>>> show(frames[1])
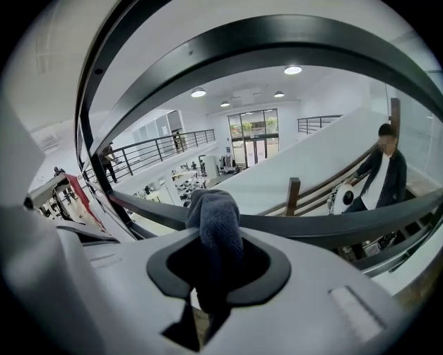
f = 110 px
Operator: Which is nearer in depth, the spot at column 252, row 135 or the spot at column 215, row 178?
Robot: The spot at column 252, row 135.
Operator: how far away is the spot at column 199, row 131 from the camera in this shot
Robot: 5.76 m.
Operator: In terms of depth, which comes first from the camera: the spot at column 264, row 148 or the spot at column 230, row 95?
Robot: The spot at column 230, row 95.
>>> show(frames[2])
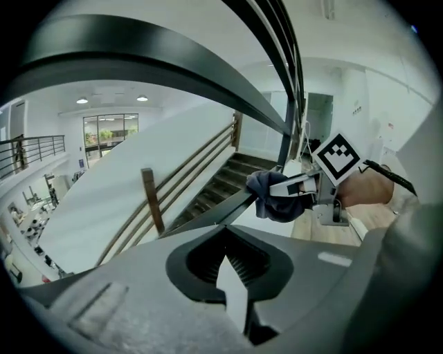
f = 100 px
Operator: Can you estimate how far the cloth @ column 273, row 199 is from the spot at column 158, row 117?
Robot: 8.03 m.
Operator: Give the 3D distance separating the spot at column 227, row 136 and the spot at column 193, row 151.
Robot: 0.88 m.
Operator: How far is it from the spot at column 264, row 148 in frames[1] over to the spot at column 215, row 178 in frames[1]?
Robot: 4.24 m.
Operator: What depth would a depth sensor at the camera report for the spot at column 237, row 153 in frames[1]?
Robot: 7.97 m.
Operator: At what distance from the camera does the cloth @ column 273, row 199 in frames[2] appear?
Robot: 0.22 m.
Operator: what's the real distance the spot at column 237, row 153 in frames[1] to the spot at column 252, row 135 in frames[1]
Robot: 1.76 m.
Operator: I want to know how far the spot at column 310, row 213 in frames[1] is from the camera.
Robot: 1.50 m.
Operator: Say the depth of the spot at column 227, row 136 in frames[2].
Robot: 2.21 m.
